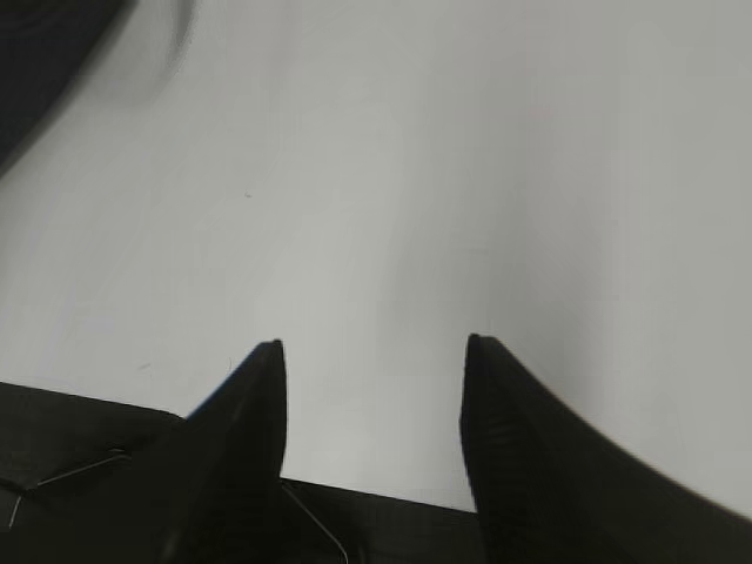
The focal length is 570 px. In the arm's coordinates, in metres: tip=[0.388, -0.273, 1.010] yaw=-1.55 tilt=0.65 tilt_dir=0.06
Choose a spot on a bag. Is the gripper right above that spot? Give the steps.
Bag: at (47, 60)
Spot straight below the gripper: (378, 387)
Error right in the picture ≈ -0.209 m
Error up in the picture ≈ 0.206 m
Picture right, in the arm's axes = (cos(yaw), sin(yaw)) = (cos(-1.55), sin(-1.55)) = (0.021, -1.000)
Picture up, in the arm's axes = (-sin(yaw), cos(yaw)) = (1.000, 0.021)
Move = error right × picture right + error up × picture up = -0.209 × (0.021, -1.000) + 0.206 × (1.000, 0.021) = (0.202, 0.213) m
Target = tip + move = (0.388, -0.273) + (0.202, 0.213) = (0.590, -0.060) m
Length of the move = √(0.202² + 0.213²) = 0.294 m
Lined up (within 0.02 m)? 0.294 ≥ 0.02, so no
